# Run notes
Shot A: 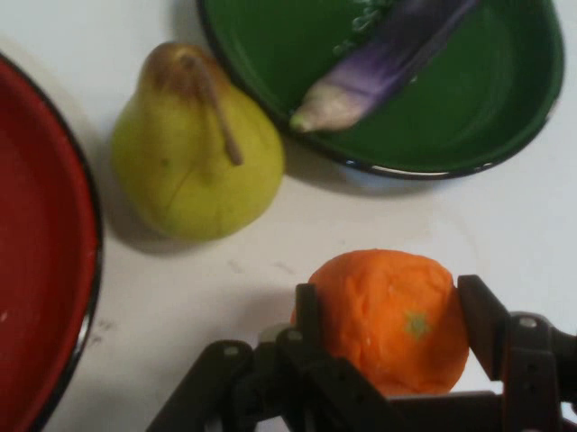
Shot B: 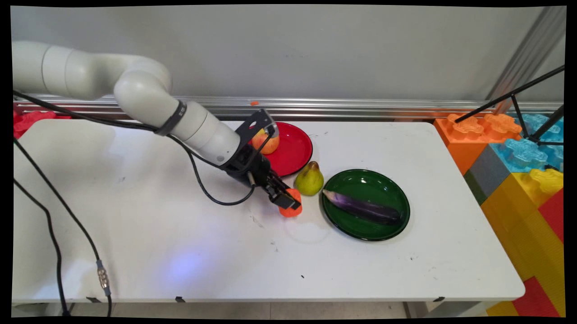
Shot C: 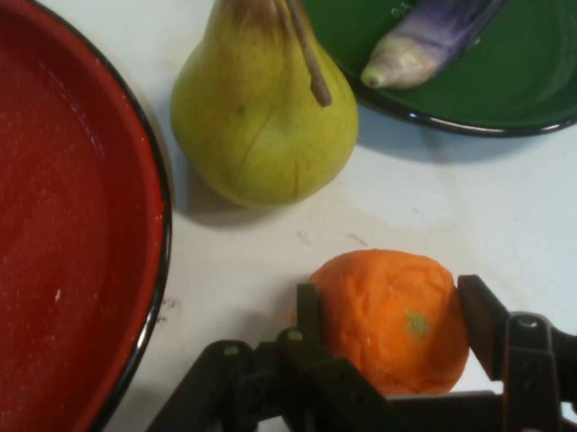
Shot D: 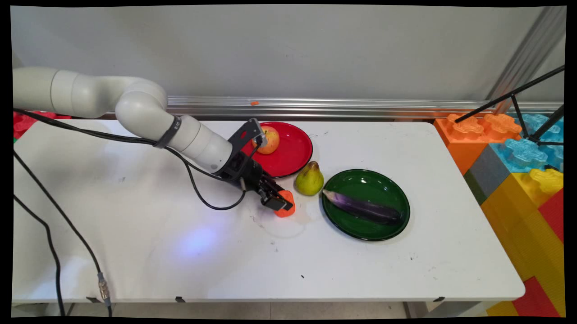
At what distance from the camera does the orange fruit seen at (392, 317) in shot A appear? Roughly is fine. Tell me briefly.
That's 16 centimetres.
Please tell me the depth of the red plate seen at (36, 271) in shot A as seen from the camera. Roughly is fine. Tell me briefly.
Maybe 24 centimetres.
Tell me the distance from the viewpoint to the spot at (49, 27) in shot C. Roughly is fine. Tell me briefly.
21 centimetres from the camera.
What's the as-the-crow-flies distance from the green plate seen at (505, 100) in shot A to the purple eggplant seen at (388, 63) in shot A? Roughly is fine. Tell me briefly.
approx 9 centimetres
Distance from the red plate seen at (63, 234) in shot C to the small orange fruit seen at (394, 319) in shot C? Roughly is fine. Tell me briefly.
13 centimetres
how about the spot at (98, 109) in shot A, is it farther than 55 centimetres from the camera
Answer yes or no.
no
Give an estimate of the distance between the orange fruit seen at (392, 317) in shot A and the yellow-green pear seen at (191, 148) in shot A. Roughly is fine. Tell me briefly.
Around 10 centimetres.
